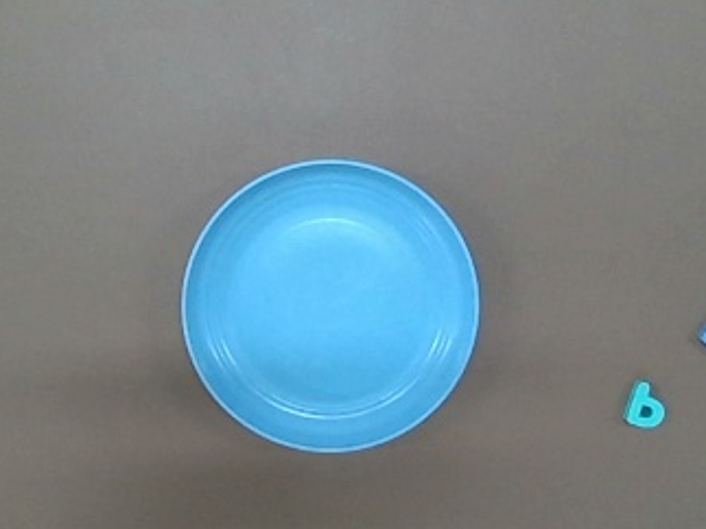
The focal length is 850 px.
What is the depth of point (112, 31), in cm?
55.8
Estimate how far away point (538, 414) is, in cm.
60.1
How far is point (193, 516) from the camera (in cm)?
60.8
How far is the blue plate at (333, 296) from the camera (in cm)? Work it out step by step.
Real span ≈ 19.6 cm
Opposite edges: (226, 410), (433, 203)
Span in the image = sqrt((433 - 226)^2 + (410 - 203)^2) = 293 px
Distance = focal length * real span / span in the image = 850 * 19.6 / 293 = 56.9 cm
